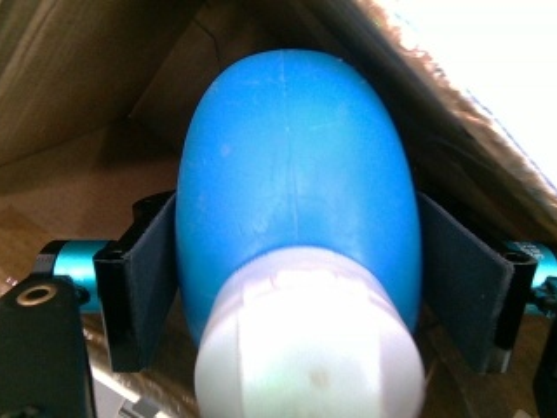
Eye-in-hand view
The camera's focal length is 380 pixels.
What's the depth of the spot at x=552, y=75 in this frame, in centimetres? Approx. 22.5 cm
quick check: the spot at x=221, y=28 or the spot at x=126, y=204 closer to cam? The spot at x=126, y=204
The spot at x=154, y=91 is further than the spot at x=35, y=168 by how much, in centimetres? Approx. 9.9 cm
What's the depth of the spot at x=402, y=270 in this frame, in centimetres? Approx. 7.7 cm
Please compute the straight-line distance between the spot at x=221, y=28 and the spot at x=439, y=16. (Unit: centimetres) Approx. 12.2 cm
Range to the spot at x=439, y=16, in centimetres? Approx. 21.4 cm
